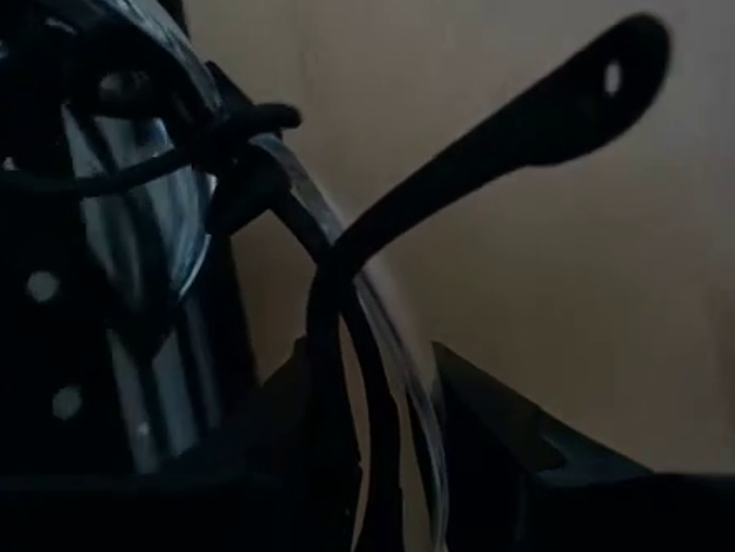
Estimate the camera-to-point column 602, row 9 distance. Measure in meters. 0.119
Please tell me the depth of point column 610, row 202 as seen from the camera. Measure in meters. 0.123
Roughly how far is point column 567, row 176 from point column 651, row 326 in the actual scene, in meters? 0.038
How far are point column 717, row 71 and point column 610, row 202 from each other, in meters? 0.032
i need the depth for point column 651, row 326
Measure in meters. 0.123
